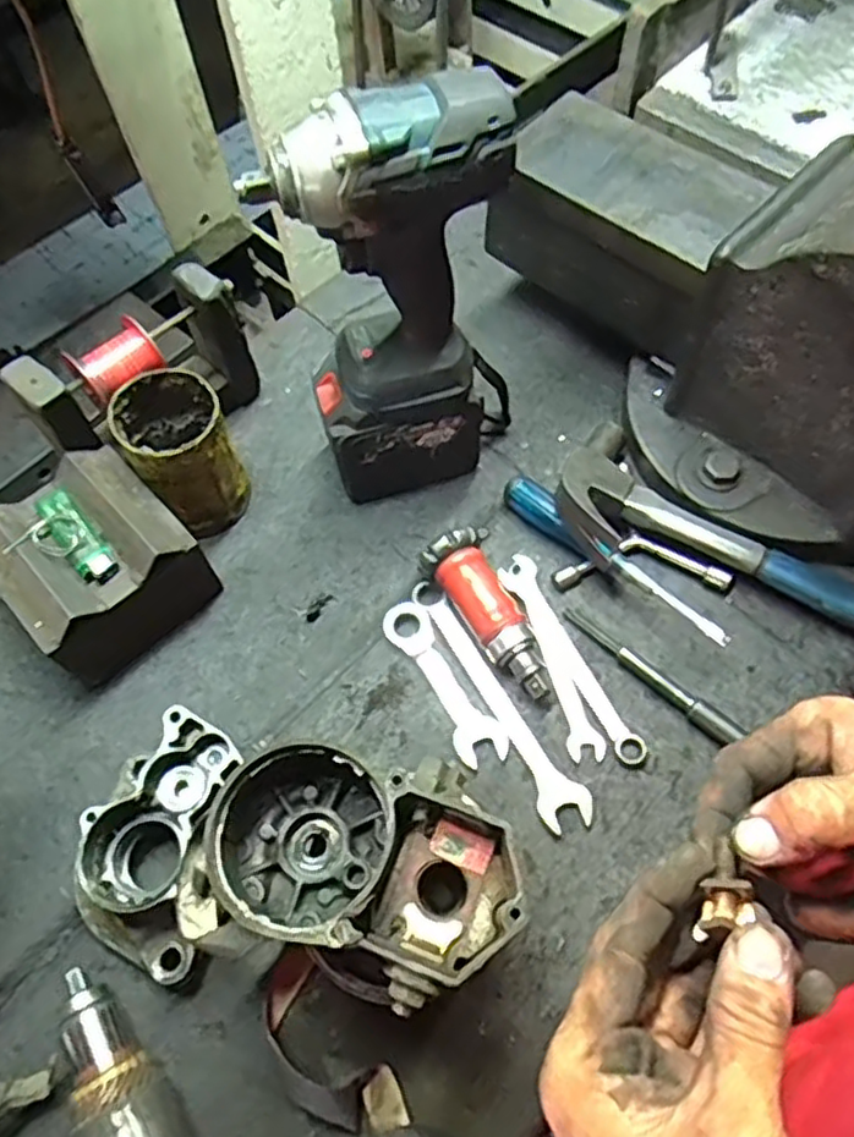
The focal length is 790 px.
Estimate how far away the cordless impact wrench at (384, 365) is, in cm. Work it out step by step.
Opposite edges: (376, 88), (376, 501)
True size parallel to the image plane ~ 27.5 cm
Size in the image = 501 - 88 = 413 px
Depth = focal length * true size / size in the image = 790 * 27.5 / 413 = 52.6 cm
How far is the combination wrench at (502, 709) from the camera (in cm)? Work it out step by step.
Opposite edges: (418, 585), (562, 833)
True size parallel to the image plane ~ 20.1 cm
Size in the image = sqrt((562 - 418)**2 + (833 - 585)**2) = 287 px
Depth = focal length * true size / size in the image = 790 * 20.1 / 287 = 55.3 cm
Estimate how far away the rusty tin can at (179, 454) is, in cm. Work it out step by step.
Opposite edges: (148, 372), (210, 537)
True size parallel to the image plane ~ 13.2 cm
Size in the image = sqrt((210 - 148)**2 + (537 - 372)**2) = 176 px
Depth = focal length * true size / size in the image = 790 * 13.2 / 176 = 59.2 cm
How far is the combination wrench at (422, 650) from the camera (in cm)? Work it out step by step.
Opposite edges: (404, 601), (500, 760)
True size parallel to the image plane ~ 13.2 cm
Size in the image = sqrt((500 - 404)**2 + (760 - 601)**2) = 186 px
Depth = focal length * true size / size in the image = 790 * 13.2 / 186 = 56.1 cm
